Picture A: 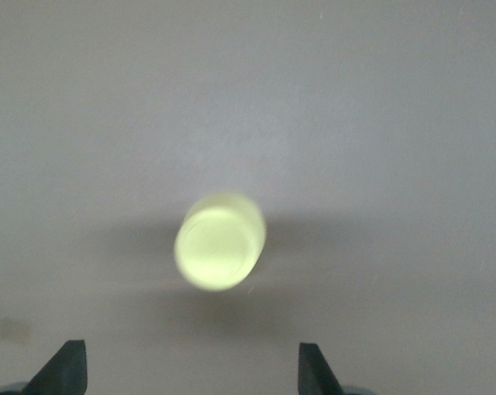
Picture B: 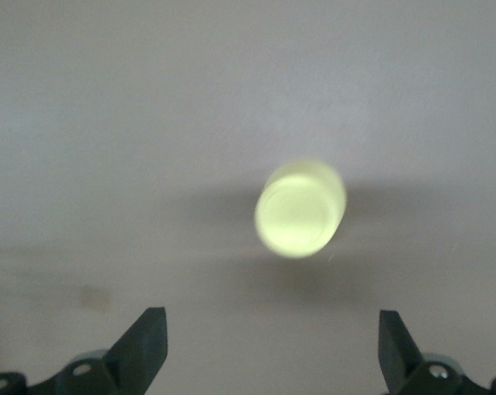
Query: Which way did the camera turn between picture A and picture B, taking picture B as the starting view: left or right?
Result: right
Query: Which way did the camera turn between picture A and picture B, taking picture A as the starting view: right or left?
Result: left
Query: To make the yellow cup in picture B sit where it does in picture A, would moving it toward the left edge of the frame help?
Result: yes
